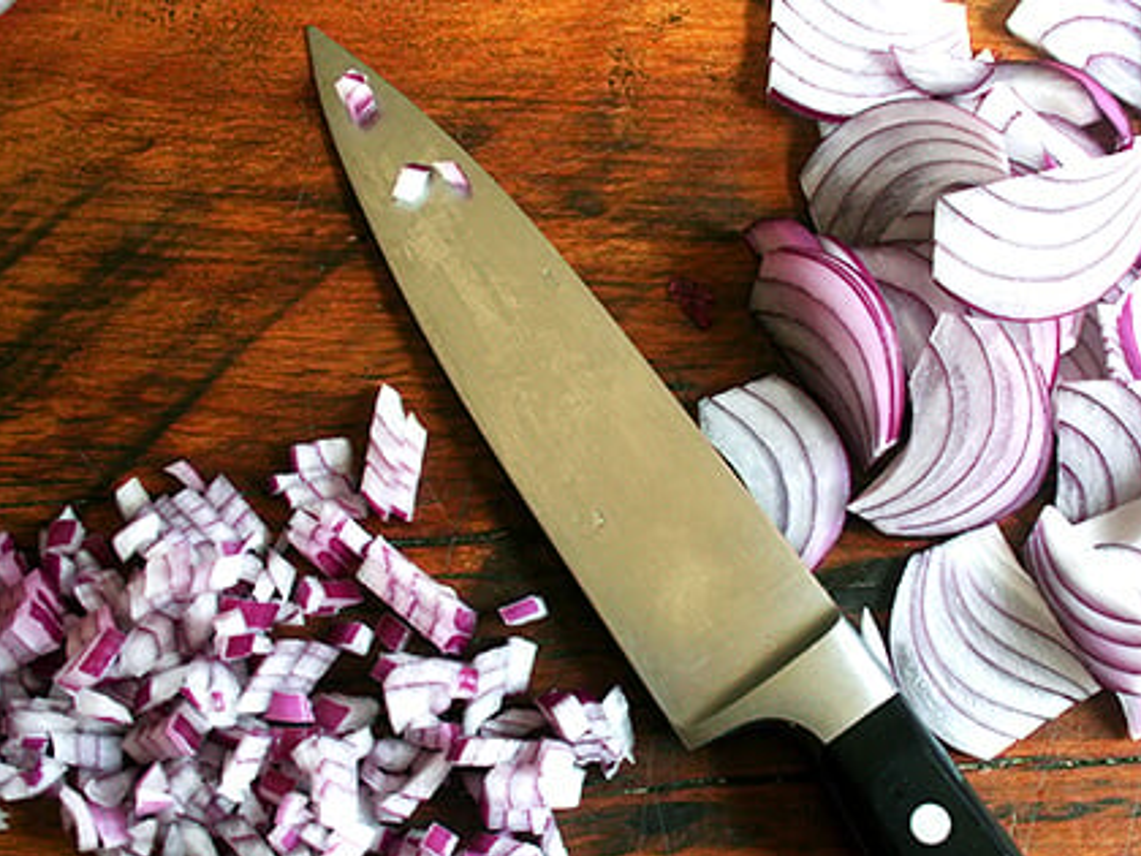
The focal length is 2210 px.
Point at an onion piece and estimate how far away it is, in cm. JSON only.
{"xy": [1049, 232], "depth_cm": 51.3}
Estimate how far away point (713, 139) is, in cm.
53.6
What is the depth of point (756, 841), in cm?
49.7
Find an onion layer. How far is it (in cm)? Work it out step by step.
Position in the image: (979, 645)
Edge pixels: (935, 547), (1022, 737)
Size in the image = √((1022 - 935)² + (737 - 547)²) = 209 px
Real size ≈ 4.8 cm
Depth = focal length · real size / size in the image = 2210 · 4.8 / 209 = 50.8 cm
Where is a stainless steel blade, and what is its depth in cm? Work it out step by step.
Position in the image: (599, 444)
Edge pixels: (311, 31), (827, 737)
Size in the image = √((827 - 311)² + (737 - 31)²) = 874 px
Real size ≈ 19.8 cm
Depth = focal length · real size / size in the image = 2210 · 19.8 / 874 = 50.1 cm
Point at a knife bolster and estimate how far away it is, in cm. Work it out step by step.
Position in the image: (808, 691)
Edge pixels: (680, 735), (881, 664)
Size in the image = √((881 - 680)² + (735 - 664)²) = 213 px
Real size ≈ 4.7 cm
Depth = focal length · real size / size in the image = 2210 · 4.7 / 213 = 48.8 cm
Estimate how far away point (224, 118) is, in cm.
52.7
